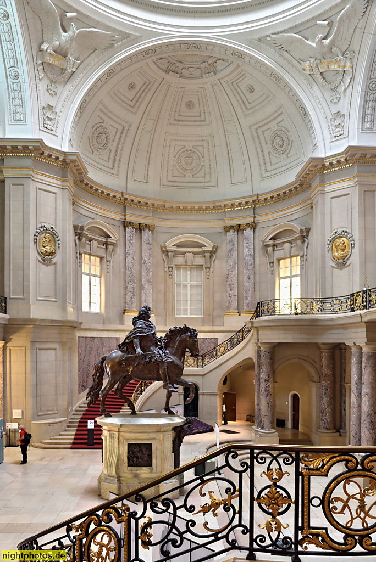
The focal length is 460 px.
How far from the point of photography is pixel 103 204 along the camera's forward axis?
2239cm

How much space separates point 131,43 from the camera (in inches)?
756

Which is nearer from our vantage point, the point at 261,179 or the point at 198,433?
the point at 198,433

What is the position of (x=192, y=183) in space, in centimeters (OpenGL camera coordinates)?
(22, 530, -2523)

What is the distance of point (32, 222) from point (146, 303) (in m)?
8.22

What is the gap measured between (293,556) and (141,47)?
779 inches

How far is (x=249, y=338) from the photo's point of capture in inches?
748

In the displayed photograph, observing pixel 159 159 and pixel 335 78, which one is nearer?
pixel 335 78

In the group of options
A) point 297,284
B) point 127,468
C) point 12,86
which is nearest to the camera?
point 127,468

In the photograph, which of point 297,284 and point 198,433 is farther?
point 297,284

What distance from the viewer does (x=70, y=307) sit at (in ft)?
60.0

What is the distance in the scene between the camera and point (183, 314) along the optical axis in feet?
81.1

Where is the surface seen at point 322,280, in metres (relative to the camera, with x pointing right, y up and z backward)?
(5.31, 0.03, -18.34)

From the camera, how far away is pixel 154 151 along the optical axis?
80.2 feet

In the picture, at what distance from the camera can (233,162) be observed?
2455 centimetres

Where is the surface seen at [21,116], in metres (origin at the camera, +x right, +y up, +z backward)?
(-6.25, 6.19, -17.47)

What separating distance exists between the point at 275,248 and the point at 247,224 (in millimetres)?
1990

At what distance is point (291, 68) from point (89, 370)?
15.5 metres

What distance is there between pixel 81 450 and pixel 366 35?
59.7 feet

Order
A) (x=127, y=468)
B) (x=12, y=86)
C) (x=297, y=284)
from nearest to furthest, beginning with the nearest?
(x=127, y=468), (x=12, y=86), (x=297, y=284)

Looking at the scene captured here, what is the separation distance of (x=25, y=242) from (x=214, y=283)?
1068cm

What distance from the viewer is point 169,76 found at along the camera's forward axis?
22.2 m

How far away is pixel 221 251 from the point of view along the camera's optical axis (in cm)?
2462
